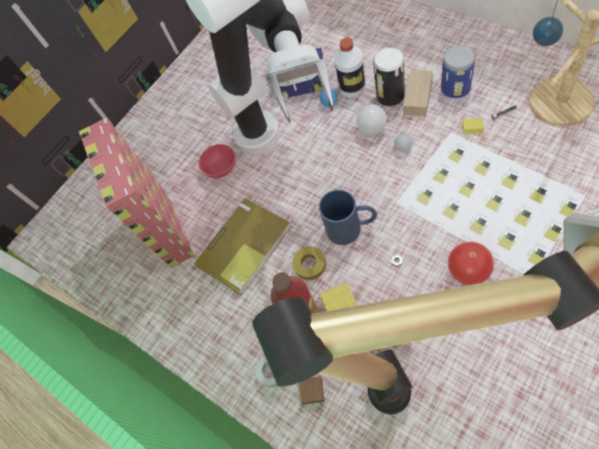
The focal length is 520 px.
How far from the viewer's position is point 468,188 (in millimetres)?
1064

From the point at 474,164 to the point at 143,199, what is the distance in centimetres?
66.8

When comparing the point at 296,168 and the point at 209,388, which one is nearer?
the point at 209,388

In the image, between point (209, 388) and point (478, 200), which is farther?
point (478, 200)

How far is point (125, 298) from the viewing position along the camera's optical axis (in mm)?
1098

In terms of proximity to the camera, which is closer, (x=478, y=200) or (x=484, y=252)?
(x=484, y=252)

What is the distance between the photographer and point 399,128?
116.5cm

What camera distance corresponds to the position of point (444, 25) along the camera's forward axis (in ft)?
4.201

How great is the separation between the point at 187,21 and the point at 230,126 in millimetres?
352

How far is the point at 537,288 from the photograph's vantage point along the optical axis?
0.506 metres

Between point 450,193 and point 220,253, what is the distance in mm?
492

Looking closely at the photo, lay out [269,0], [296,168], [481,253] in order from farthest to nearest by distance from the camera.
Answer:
[296,168] > [481,253] > [269,0]

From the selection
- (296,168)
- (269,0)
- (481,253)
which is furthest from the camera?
(296,168)

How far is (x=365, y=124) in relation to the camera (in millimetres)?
1125

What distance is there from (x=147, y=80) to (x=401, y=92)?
2.163ft

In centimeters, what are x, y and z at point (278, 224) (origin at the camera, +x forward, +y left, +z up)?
(108.7, 4.4, 0.1)

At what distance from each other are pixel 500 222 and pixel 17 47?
102.0cm

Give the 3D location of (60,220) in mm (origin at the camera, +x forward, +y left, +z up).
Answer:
(1228, 566, 10)

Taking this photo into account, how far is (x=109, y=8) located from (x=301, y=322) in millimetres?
1009

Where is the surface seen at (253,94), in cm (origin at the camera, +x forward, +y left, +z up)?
(106.4, 9.5, 26.8)

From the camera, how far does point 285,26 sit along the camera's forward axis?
0.901 metres

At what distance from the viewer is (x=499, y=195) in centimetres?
104.5

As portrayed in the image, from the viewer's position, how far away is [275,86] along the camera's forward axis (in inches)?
33.43
